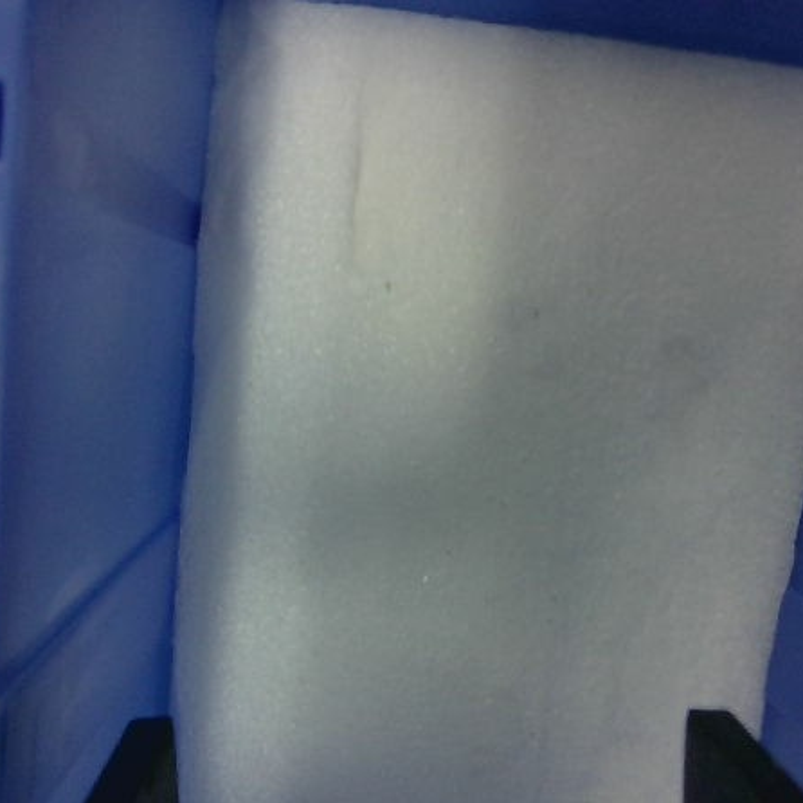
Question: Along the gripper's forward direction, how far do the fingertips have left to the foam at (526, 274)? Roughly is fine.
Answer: About 7cm, forward only.

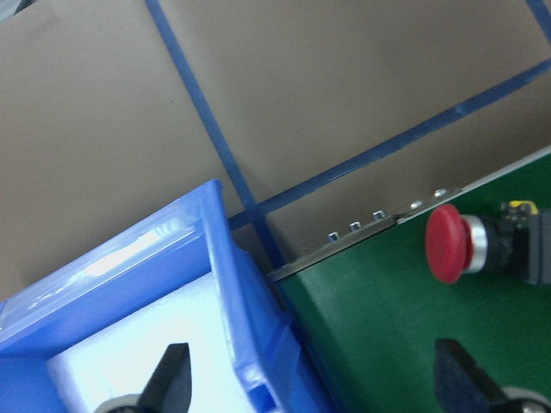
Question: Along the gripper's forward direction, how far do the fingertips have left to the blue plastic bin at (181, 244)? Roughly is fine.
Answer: About 9cm, forward only.

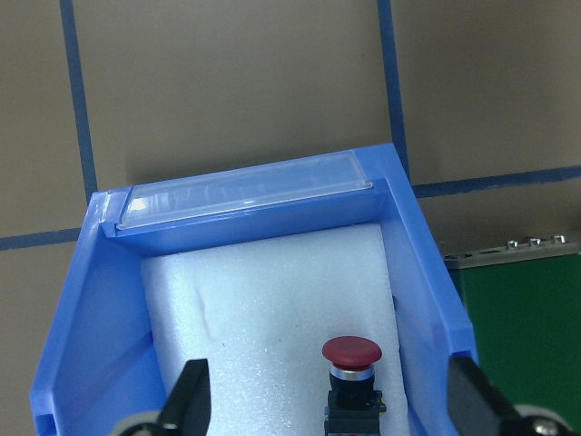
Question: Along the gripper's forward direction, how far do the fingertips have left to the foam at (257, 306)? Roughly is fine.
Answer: About 14cm, forward only.

